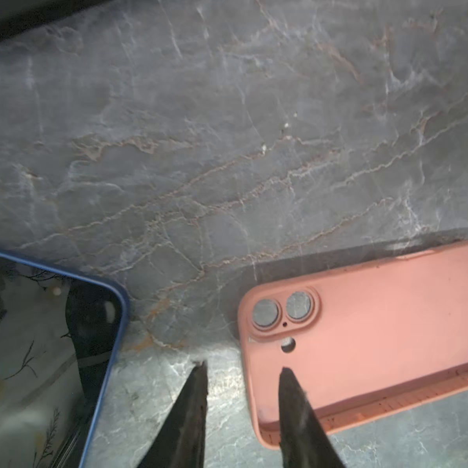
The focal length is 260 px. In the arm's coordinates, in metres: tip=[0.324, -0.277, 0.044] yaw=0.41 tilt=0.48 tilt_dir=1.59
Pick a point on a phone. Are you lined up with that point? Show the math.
Phone: pixel (24, 325)
Going straight down, the gripper lands at: (226, 338)
Offset right in the picture ~ -0.083 m
Offset up in the picture ~ 0.015 m
Picture right, in the arm's axes = (cos(yaw), sin(yaw)) = (cos(0.41), sin(0.41)) = (0.917, 0.399)
Picture up, in the arm's axes = (-sin(yaw), cos(yaw)) = (-0.399, 0.917)
Move = offset right * picture right + offset up * picture up = -0.083 * (0.917, 0.399) + 0.015 * (-0.399, 0.917) = (-0.082, -0.019) m
Target = tip + move = (0.324, -0.277) + (-0.082, -0.019) = (0.242, -0.296) m
Distance to move = sqrt((-0.082)**2 + (-0.019)**2) = 0.084 m
Lined up (within 0.02 m)? 0.084 >= 0.02, so no
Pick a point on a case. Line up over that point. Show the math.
Case: pixel (397, 339)
Going straight down, the gripper lands at: (226, 338)
Offset right in the picture ~ 0.094 m
Offset up in the picture ~ -0.007 m
Picture right, in the arm's axes = (cos(yaw), sin(yaw)) = (cos(0.41), sin(0.41)) = (0.917, 0.399)
Picture up, in the arm's axes = (-sin(yaw), cos(yaw)) = (-0.399, 0.917)
Move = offset right * picture right + offset up * picture up = 0.094 * (0.917, 0.399) + (-0.007) * (-0.399, 0.917) = (0.089, 0.031) m
Target = tip + move = (0.324, -0.277) + (0.089, 0.031) = (0.413, -0.246) m
Distance to move = sqrt(0.089**2 + 0.031**2) = 0.094 m
Lined up before moving (within 0.02 m)? 0.094 >= 0.02, so no
